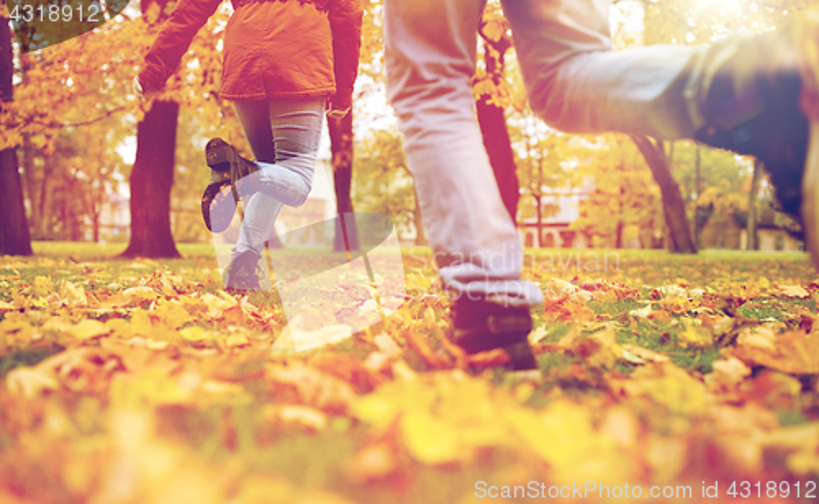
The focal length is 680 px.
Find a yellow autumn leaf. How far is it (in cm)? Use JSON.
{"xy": [30, 382], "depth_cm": 134.1}
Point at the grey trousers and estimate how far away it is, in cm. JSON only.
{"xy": [277, 161], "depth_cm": 274.4}
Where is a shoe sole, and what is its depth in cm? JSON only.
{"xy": [218, 207], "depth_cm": 258.8}
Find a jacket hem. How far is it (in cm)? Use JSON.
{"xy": [280, 95], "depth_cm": 262.0}
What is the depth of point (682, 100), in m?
1.49
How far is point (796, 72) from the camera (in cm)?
134.6
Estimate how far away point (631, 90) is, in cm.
155.6
